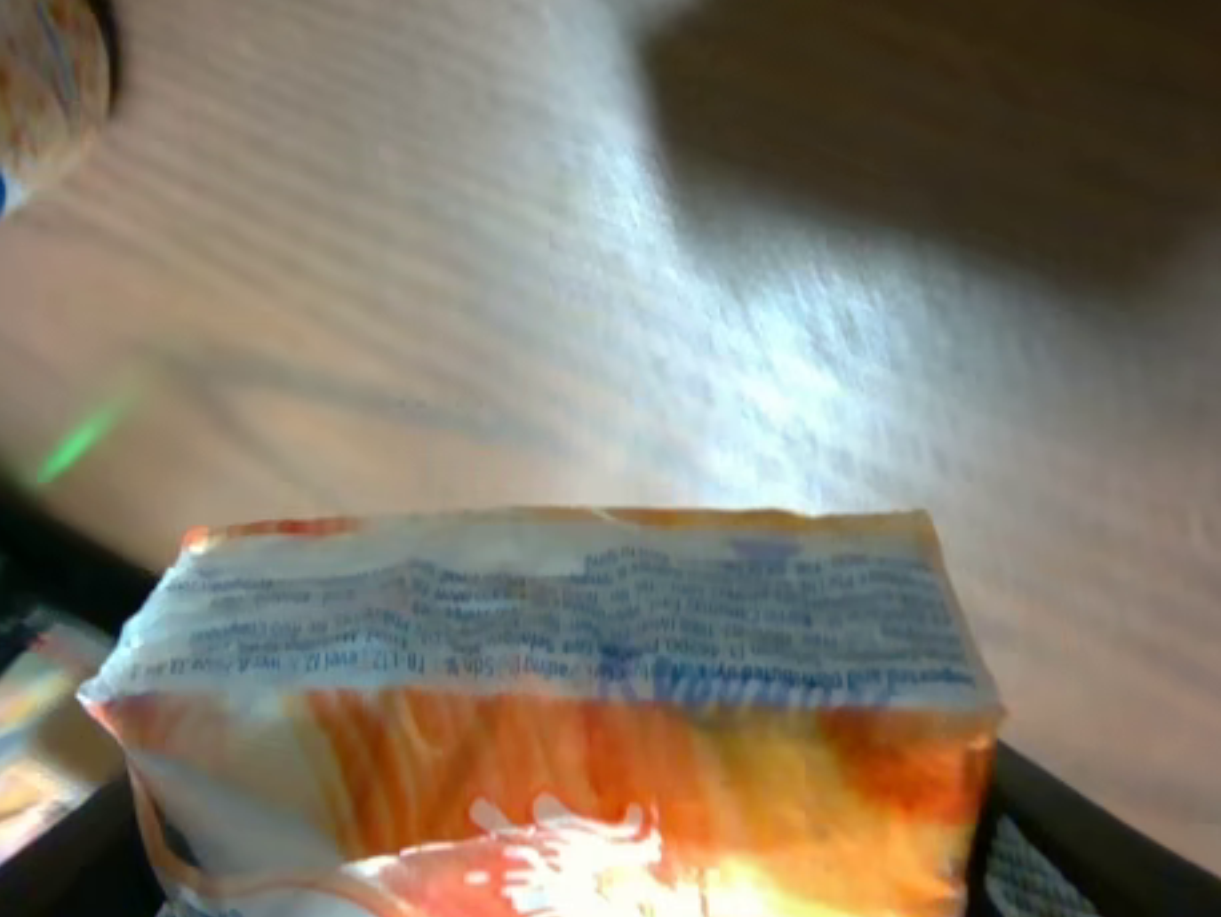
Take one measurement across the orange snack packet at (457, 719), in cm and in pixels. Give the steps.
Physical size ≈ 6.6 cm
Opposite edges: (102, 722), (998, 716)
Apparent size = √((998 − 102)² + (722 − 716)²) = 896 px
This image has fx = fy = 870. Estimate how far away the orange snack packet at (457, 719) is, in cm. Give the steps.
Depth = focal length × physical size ÷ apparent size = 870 × 6.6 ÷ 896 = 6.4 cm
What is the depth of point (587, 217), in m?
0.122
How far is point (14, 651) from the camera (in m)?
0.373
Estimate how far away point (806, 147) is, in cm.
10.1
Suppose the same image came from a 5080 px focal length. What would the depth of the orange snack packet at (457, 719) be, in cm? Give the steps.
Depth = focal length × physical size ÷ apparent size = 5080 × 6.6 ÷ 896 = 37.4 cm
